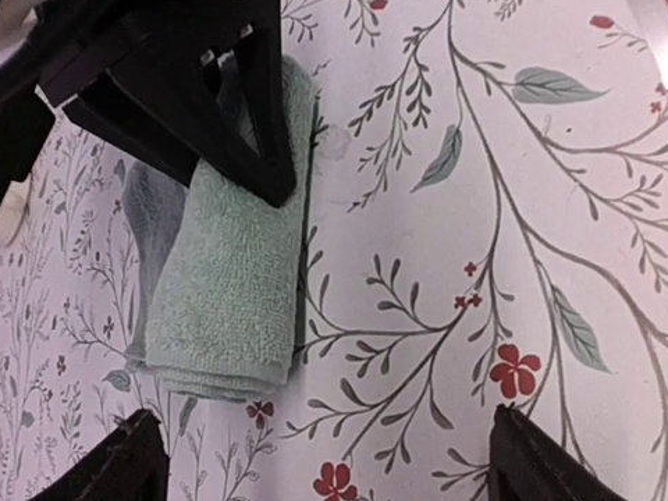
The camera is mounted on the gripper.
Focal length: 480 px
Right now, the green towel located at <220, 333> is 0.060 m from the gripper tips.
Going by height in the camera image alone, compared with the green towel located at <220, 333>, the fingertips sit lower.
